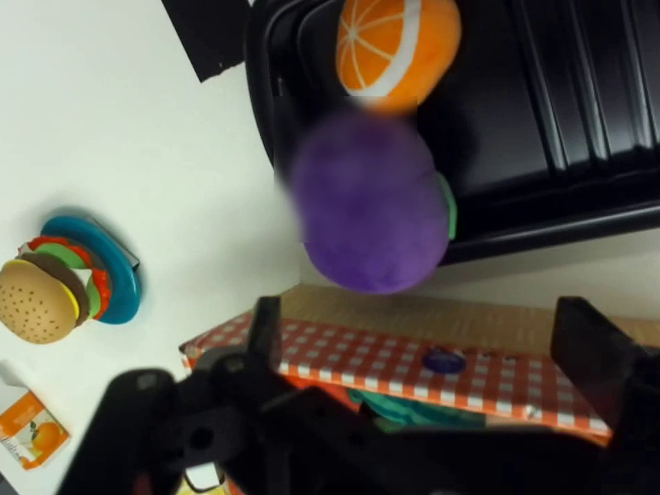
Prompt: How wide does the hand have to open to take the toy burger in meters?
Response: Looks like 0.096m.

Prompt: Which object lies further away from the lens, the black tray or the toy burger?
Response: The toy burger, I'd say.

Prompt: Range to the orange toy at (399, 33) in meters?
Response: Depth: 0.192m.

